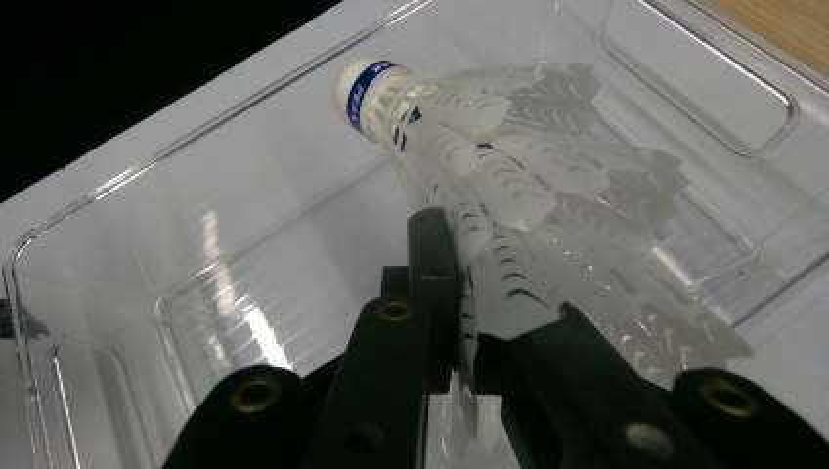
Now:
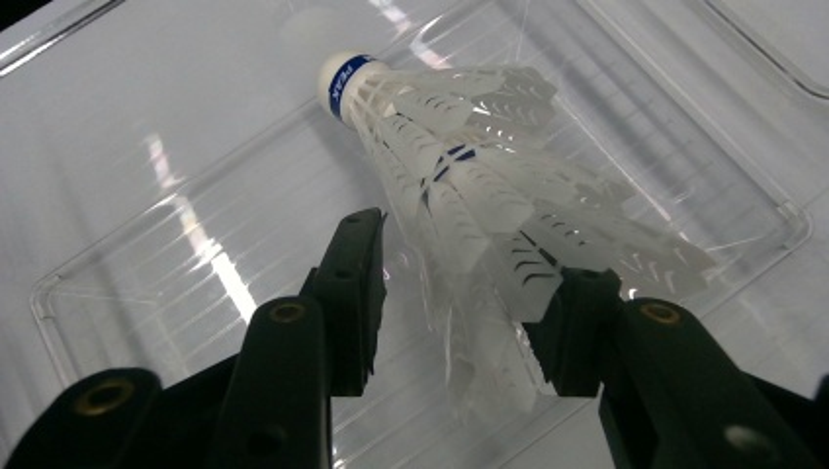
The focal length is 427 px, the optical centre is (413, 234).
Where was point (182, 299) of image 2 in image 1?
[267, 310]
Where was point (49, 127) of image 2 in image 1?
[176, 184]
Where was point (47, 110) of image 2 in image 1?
[176, 172]
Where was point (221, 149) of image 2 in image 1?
[302, 199]
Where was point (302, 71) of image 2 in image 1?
[363, 143]
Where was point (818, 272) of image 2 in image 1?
[772, 292]
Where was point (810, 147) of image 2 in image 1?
[758, 196]
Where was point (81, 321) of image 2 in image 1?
[189, 326]
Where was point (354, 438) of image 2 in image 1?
hidden
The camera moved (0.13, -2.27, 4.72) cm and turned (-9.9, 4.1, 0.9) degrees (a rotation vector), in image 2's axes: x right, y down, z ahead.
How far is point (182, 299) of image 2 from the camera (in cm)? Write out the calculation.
Same point in image 1: (267, 310)
Lens distortion: small
Without the rotation = (267, 310) rotated by (9.9, -4.1, -0.9) degrees = (235, 239)
Parallax in y = 239 - 299 = -60 px
Pixels from centre = 239 - 234 = 5 px
Depth = (focal length · move down - pixels from centre · move ahead) / parallax = (427 · (-2.27) - 5 · 4.72) / (-60) = (-969.29 - 23.6) / (-60) = -992.89 / (-60) = 16.5 cm
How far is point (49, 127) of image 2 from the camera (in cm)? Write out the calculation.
Same point in image 1: (176, 184)
Lens distortion: small
Without the rotation = (176, 184) rotated by (9.9, -4.1, -0.9) degrees = (123, 107)
Parallax in x = 123 - 49 = 74 px
Pixels from centre = 123 - 413 = -290 px
Depth = (focal length · move right - pixels from centre · move ahead) / parallax = (427 · 0.13 - (-290) · 4.72) / 74 = (55.51 - (-1368.8)) / 74 = 1424.31 / 74 = 19.2 cm
